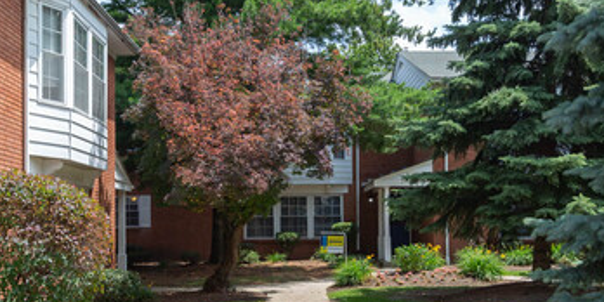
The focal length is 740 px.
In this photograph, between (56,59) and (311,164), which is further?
(311,164)

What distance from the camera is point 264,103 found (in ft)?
45.6

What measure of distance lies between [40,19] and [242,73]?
397 centimetres

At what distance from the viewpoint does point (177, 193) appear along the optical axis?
14433mm

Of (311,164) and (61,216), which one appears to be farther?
(311,164)

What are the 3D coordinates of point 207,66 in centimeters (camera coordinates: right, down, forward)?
(-188, -167, 1473)

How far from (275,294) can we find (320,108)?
4566 mm

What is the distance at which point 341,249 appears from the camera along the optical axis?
2377cm

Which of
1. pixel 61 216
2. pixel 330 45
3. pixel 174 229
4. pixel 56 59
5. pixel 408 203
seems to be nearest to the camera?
pixel 61 216

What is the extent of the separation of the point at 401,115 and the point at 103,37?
1007 cm

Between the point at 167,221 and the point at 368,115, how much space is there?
35.0 feet

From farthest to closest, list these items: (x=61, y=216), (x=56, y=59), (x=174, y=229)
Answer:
(x=174, y=229) → (x=56, y=59) → (x=61, y=216)

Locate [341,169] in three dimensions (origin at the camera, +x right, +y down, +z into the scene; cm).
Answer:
(147, 70, 2830)

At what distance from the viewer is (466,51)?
15.9 m

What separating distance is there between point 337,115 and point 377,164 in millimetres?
14011

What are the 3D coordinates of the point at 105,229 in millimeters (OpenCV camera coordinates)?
(-2489, 997, 9262)

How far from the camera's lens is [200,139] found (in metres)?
13.3

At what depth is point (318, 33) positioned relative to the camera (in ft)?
73.8

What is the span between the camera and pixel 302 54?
51.4 ft

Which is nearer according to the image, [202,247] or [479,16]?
[479,16]

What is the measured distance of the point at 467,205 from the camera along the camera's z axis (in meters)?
15.1

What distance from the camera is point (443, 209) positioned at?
15266 mm

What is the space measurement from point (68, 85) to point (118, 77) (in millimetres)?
11356
